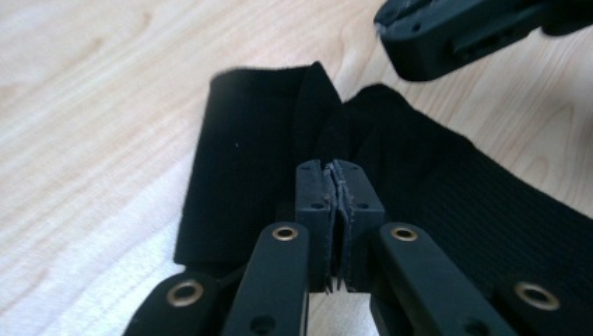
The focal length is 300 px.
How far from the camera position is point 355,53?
0.593 feet

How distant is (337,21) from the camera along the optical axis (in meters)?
0.195

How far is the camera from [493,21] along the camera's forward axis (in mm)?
86

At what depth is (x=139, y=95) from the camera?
0.154 m

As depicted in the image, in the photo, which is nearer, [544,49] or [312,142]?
[312,142]

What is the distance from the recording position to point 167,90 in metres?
0.157

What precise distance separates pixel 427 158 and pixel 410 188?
17 millimetres

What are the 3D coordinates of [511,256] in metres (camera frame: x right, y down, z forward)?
(0.068, 0.028, 0.096)

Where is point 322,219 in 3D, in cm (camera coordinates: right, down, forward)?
(0.7, 1.3, 7.8)

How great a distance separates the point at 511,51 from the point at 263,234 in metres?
0.210

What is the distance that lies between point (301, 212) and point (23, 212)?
4.70 inches

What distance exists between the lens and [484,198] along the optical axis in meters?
0.109

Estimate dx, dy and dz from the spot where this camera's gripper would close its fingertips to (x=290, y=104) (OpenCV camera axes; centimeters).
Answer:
(-1.3, -3.7, 2.6)

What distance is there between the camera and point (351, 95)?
164mm

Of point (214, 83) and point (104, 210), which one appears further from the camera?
point (214, 83)

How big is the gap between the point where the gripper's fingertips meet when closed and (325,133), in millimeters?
21

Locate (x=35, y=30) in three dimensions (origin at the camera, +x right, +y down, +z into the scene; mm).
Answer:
(-148, -78, 171)

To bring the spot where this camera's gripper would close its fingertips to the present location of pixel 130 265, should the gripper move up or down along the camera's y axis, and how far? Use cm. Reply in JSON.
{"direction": "down", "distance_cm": 2.9}

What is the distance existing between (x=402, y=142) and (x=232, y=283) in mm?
90

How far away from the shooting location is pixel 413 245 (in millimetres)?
66

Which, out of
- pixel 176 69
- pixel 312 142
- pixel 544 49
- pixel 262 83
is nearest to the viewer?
pixel 312 142

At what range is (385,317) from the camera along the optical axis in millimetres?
67

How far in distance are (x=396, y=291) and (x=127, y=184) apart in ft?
0.384

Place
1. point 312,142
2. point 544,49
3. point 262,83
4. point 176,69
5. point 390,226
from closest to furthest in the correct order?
point 390,226
point 312,142
point 262,83
point 176,69
point 544,49

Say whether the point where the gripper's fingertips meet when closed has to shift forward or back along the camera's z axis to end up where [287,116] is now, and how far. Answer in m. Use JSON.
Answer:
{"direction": "forward", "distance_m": 0.021}

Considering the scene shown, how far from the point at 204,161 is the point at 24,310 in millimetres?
79
